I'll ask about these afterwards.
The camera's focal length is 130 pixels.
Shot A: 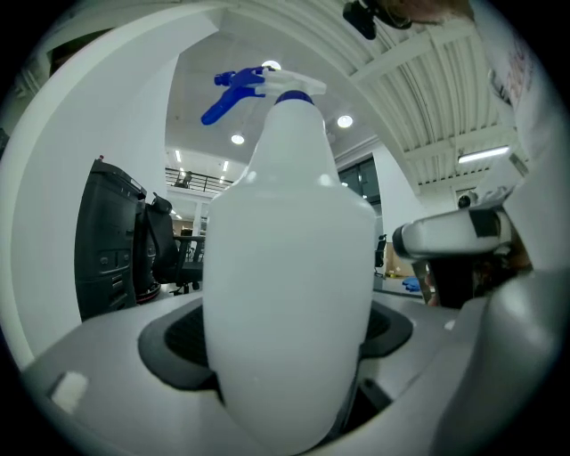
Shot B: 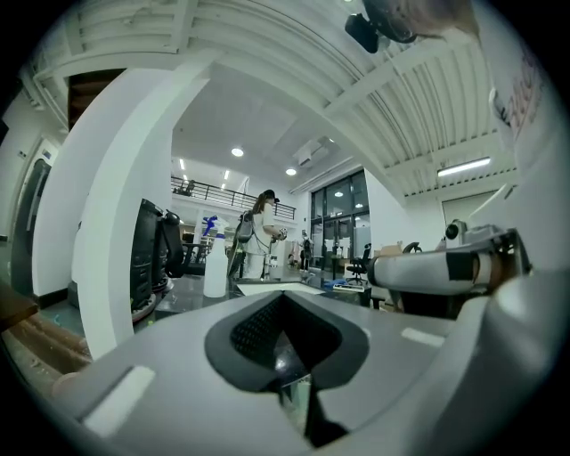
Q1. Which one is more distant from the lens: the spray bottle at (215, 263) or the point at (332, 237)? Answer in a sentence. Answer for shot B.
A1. The point at (332, 237), it's more distant.

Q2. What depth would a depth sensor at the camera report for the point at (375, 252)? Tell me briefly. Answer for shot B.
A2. About 12.1ft from the camera.

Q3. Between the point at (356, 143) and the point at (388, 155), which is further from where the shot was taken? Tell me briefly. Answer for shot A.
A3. Probably the point at (356, 143).

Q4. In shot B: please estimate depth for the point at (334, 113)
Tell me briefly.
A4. Roughly 4.2ft from the viewpoint.

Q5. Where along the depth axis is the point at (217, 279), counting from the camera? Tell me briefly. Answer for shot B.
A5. Maybe 1.3ft.

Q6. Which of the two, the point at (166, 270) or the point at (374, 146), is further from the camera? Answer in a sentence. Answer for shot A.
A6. It would be the point at (374, 146).

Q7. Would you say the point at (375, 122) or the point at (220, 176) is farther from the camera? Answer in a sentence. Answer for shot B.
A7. The point at (220, 176), it's more distant.

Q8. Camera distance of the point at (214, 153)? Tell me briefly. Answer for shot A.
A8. Estimated at 17.8ft.

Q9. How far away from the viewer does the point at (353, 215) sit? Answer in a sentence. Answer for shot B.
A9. I'd estimate 16.2ft.

